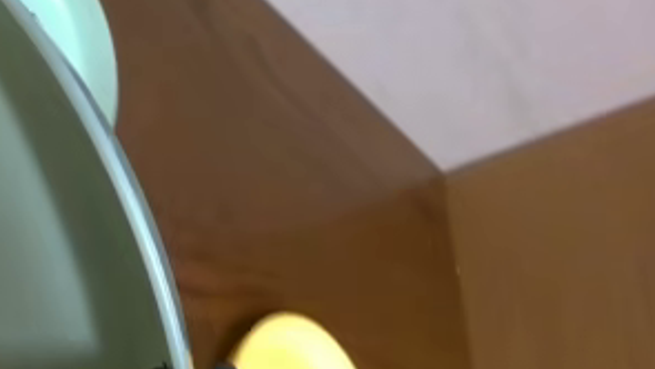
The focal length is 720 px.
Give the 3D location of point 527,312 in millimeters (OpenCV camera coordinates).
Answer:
(212, 140, 859)

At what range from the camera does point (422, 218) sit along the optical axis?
860 millimetres

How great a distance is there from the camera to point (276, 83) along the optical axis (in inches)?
26.05

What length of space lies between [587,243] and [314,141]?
1.159ft

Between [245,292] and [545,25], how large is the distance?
0.46 meters

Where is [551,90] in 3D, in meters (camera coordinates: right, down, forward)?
(0.244, -0.107, 0.876)

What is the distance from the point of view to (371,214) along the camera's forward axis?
0.75 metres

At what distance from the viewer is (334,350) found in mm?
555

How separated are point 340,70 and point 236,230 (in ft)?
1.09

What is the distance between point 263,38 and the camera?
2.200 ft

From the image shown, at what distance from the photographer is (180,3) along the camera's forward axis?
1.855 ft

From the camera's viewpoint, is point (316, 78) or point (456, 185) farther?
point (456, 185)

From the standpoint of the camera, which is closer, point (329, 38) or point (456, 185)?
point (329, 38)

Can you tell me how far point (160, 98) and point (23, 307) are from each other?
16.11 inches

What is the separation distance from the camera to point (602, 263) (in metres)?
0.84

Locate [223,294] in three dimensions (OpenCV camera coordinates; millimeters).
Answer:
(-71, 74, 483)

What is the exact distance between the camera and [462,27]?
775mm

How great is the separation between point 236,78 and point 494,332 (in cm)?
44.7

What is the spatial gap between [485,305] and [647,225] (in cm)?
18.6

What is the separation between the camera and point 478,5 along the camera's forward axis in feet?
2.47
